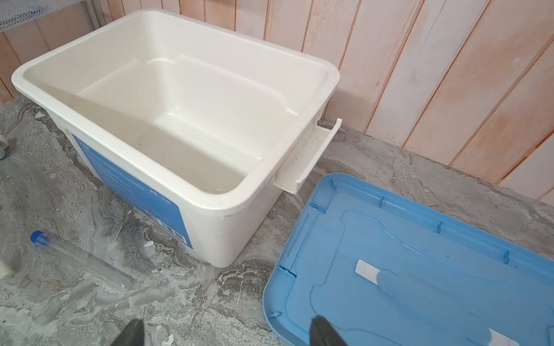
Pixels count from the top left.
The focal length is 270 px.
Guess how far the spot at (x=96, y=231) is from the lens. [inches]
13.4

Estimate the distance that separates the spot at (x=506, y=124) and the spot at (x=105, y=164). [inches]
21.1

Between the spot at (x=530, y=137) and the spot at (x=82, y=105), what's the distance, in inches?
24.4

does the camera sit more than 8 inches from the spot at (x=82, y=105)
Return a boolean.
True

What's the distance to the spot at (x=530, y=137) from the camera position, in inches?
17.3

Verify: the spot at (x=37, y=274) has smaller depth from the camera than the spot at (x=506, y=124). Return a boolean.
True

